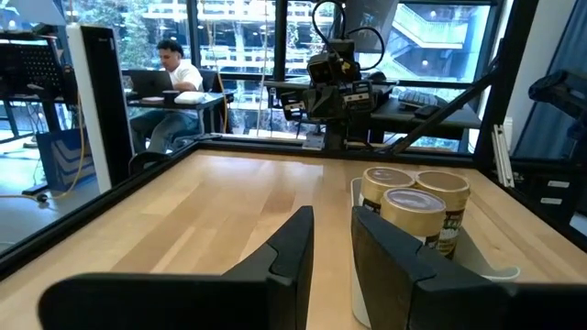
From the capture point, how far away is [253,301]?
1.39 inches

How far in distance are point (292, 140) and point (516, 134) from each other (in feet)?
8.630

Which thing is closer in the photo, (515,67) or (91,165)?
(515,67)

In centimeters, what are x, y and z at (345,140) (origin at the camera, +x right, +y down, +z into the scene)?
(12.8, -7.3, 77.5)

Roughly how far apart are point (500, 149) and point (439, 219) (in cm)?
50.9

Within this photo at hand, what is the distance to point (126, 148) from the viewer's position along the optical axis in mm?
1383

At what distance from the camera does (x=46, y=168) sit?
2473 millimetres

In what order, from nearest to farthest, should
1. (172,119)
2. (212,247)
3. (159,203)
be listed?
1. (212,247)
2. (159,203)
3. (172,119)

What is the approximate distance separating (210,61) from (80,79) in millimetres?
2225

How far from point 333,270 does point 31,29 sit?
2.612m

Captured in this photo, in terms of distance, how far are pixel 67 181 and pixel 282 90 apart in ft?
7.803

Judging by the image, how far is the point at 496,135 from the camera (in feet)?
2.222

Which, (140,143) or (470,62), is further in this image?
(470,62)

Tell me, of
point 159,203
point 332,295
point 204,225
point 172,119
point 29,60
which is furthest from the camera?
point 172,119

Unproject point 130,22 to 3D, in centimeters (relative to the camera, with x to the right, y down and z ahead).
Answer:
(-178.1, -157.4, 316.5)

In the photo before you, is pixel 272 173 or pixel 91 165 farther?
pixel 91 165

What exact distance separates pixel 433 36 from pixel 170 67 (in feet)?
8.959

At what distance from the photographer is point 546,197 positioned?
722mm

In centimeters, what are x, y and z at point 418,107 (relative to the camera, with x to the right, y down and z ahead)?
(45.0, -22.4, 108.7)

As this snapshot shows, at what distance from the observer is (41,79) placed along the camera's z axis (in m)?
1.988

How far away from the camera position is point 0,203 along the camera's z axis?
2300 mm

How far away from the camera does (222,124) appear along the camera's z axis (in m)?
2.566

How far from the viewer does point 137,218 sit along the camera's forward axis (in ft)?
1.500
